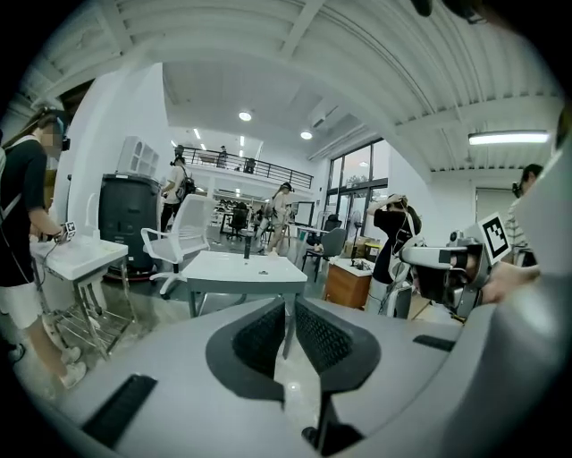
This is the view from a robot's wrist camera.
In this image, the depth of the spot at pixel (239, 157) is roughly 6.65 m.
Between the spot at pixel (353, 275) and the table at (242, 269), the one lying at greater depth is the spot at pixel (353, 275).
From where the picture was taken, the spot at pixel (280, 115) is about 5.10 m away.
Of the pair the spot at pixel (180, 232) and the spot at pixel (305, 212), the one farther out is the spot at pixel (305, 212).
